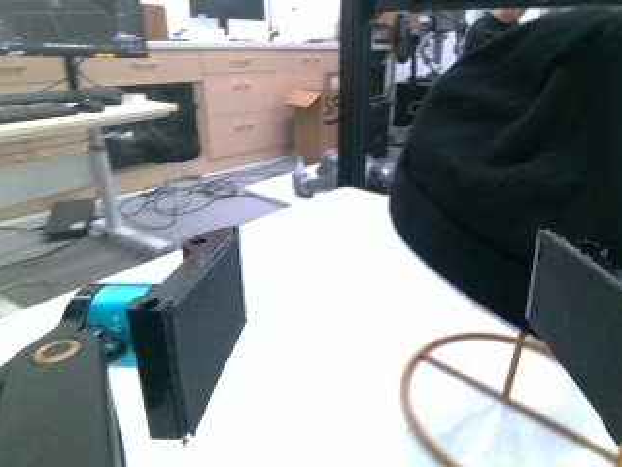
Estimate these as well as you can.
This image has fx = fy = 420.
What depth does the camera see the surface at column 212, row 162 at, in m?
3.02 metres
How much distance lies between the surface at column 72, row 53 and the surface at column 212, row 162, point to point, in m?
1.37 metres
What's the extra depth of the surface at column 72, row 53 beyond the surface at column 74, row 337, in m?
1.62 metres
Tell me if the surface at column 290, row 133 is beyond 7 metres from the camera.
no
Tell me how far it is between the surface at column 572, row 121 and the surface at column 197, row 220. I need it in m.
2.24 metres
In terms of depth, which comes first from the camera: the surface at column 197, row 220 or the surface at column 572, row 121?
the surface at column 572, row 121
What's the 3D distance the surface at column 282, row 61 to the surface at column 290, row 133, in m?
0.55 metres
Where along the depth axis is the surface at column 282, row 61, counting from the camera, in m?
3.21 metres
